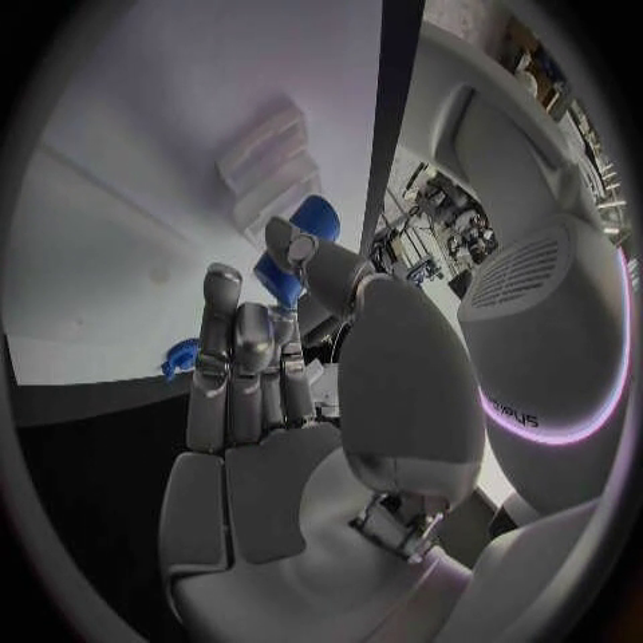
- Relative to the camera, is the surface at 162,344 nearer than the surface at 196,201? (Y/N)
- N
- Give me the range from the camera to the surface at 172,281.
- 12.2 centimeters
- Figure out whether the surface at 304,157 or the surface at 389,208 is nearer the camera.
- The surface at 304,157
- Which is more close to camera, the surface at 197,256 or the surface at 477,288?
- The surface at 197,256
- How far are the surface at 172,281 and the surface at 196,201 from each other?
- 6.7 centimeters
